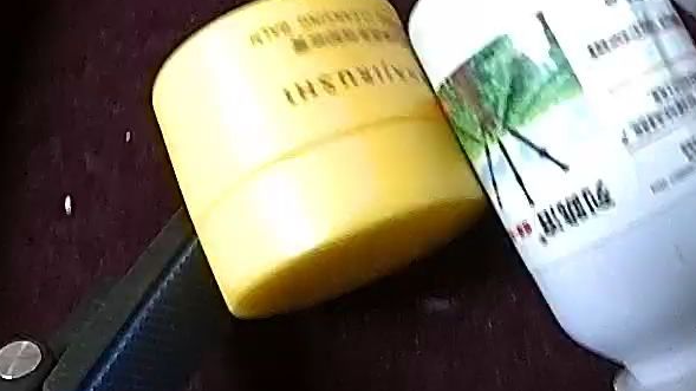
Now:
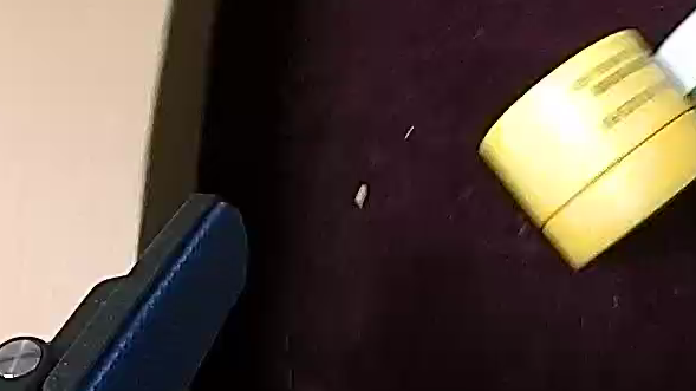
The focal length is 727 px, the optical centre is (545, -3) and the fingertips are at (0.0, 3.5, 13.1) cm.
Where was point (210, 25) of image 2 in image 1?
out of view
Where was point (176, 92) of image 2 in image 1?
out of view
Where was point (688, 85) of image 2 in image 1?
[434, 82]
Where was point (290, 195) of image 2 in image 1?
[1, 206]
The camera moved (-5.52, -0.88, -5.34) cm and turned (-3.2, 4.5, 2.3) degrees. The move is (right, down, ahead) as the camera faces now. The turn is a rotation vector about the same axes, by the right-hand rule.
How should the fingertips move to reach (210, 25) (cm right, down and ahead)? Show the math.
In image 1: out of view, so can't triangulate
Estimated depth ≈ 16.1 cm
Right of the camera ≈ -8.0 cm
Down from the camera ≈ 0.7 cm
Offset = (right, down, depth) - fingertips = (-8.0, 0.7, 16.1) - (0.0, 3.5, 13.1) = (-8.0, -2.8, 3.0) cm
Would closing now pinch that exact spot? no
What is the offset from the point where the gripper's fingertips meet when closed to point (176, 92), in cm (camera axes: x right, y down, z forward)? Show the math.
In image 1: out of view, so can't triangulate
Estimated depth ≈ 13.8 cm
Right of the camera ≈ -7.8 cm
Down from the camera ≈ 2.0 cm
Offset = (right, down, depth) - fingertips = (-7.8, 2.0, 13.8) - (0.0, 3.5, 13.1) = (-7.8, -1.5, 0.7) cm
Would closing now pinch that exact spot? no
